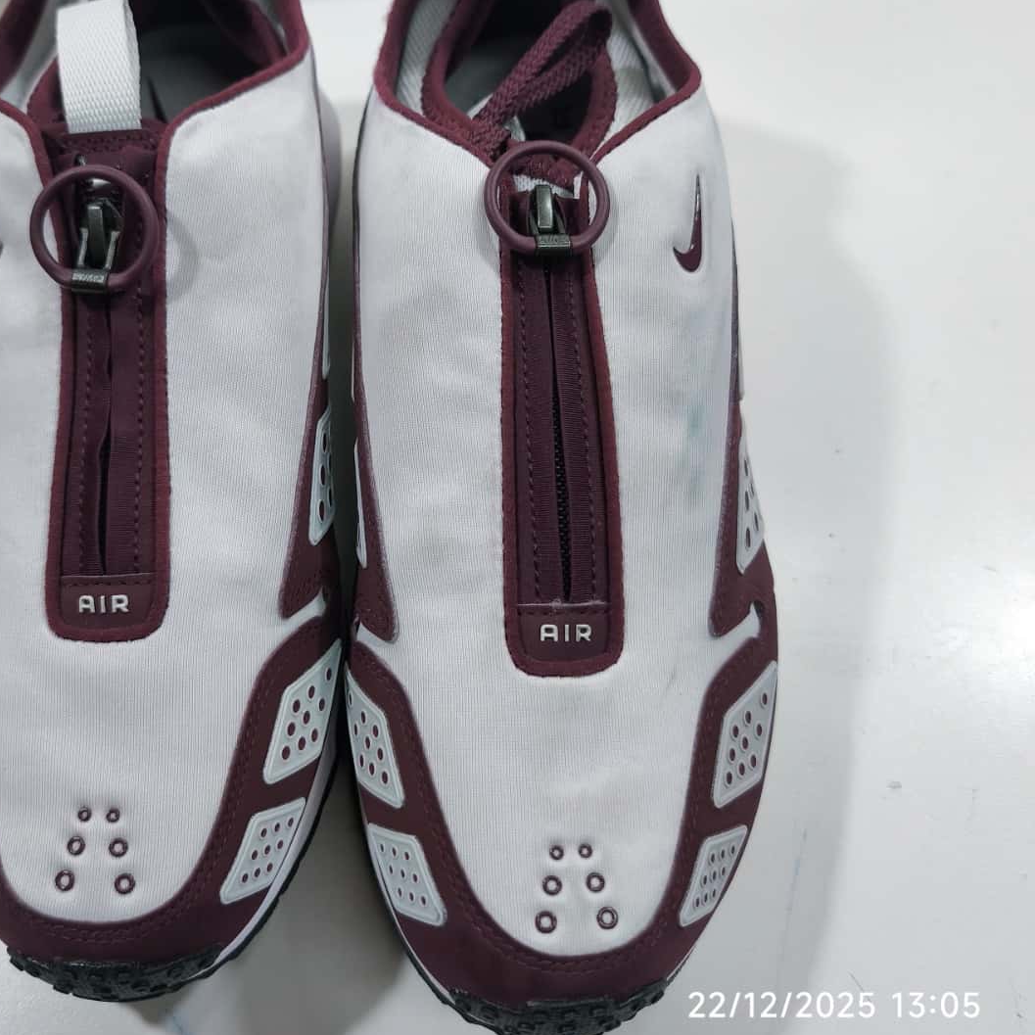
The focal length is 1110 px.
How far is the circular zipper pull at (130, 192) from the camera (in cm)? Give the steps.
Edges: (29, 228), (160, 228)
Real span ≈ 3.0 cm
Span in pixels = 160 - 29 = 131 px
Distance from the camera = focal length × real span / span in pixels = 1110 × 3.0 / 131 = 25.4 cm
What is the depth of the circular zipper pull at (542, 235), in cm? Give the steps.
Edges: (482, 197), (610, 197)
Real span ≈ 3.0 cm
Span in pixels = 610 - 482 = 128 px
Distance from the camera = focal length × real span / span in pixels = 1110 × 3.0 / 128 = 26.0 cm
